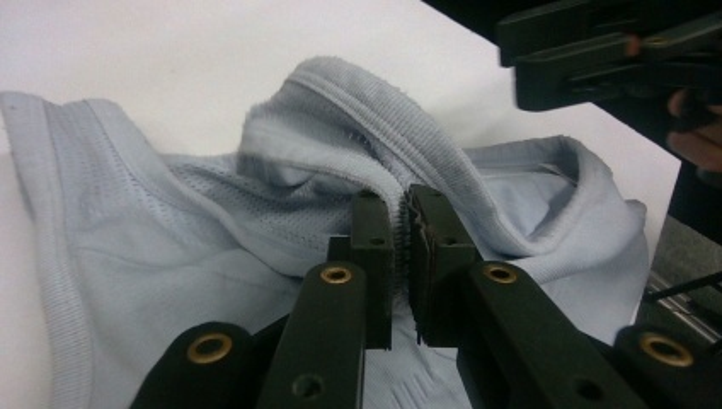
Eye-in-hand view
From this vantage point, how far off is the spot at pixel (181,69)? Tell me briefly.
Estimated at 27.4 cm.
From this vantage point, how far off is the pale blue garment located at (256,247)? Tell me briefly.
Estimated at 17.6 cm.
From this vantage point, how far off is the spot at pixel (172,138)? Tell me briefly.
Estimated at 23.4 cm.
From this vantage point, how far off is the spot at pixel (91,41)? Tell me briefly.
Estimated at 27.1 cm.
